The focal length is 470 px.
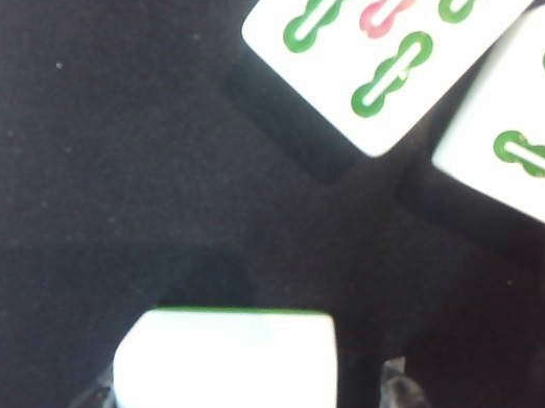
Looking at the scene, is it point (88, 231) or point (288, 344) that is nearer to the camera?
point (288, 344)

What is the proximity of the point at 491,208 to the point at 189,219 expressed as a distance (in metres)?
0.069

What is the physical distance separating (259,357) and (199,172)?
0.142 ft

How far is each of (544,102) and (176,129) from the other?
7.5 cm

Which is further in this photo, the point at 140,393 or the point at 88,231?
the point at 88,231

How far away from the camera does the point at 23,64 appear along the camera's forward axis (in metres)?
0.110

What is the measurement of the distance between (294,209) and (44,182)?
59mm

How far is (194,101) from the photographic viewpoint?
0.107 metres

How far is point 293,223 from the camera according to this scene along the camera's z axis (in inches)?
4.34

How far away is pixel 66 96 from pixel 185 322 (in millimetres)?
57

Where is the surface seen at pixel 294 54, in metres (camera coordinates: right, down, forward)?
(0.004, -0.025, 0.080)

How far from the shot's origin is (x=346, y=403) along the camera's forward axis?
4.66 inches

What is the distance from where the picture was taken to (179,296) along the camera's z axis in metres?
0.117

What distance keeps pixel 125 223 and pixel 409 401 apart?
0.073m

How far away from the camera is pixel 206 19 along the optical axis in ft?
0.338

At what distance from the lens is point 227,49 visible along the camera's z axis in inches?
4.09

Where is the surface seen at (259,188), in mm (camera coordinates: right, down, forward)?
(-3, -4, 109)

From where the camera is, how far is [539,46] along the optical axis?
0.080 metres

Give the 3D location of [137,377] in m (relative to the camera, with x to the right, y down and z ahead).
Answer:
(-0.026, 0.034, 0.095)

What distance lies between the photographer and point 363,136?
82 mm
